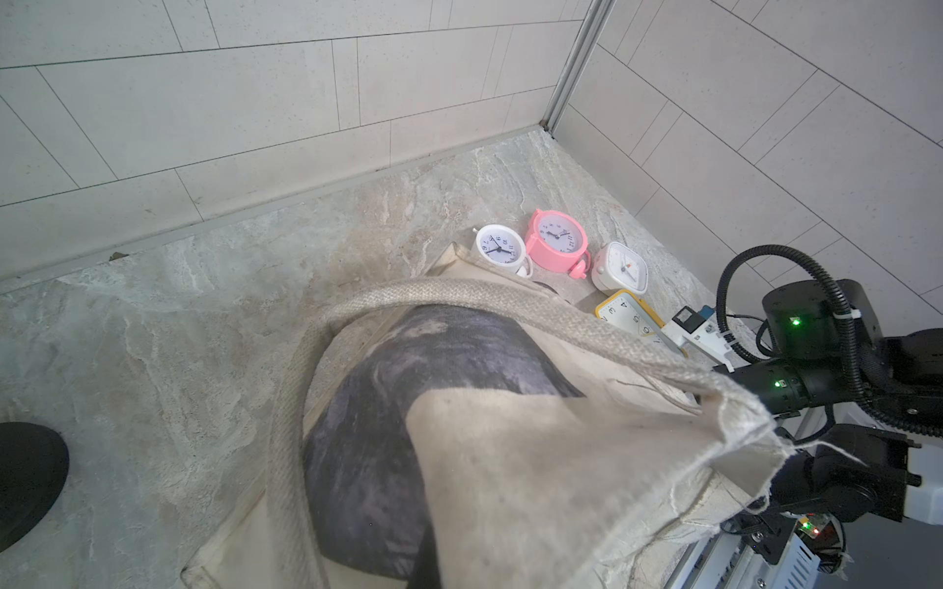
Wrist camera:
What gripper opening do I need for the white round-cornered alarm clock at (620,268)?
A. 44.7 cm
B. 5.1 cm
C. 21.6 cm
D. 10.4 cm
D.

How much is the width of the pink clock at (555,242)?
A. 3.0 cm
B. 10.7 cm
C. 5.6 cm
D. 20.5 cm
B.

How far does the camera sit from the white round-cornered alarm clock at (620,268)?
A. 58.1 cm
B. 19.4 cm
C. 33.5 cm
A.

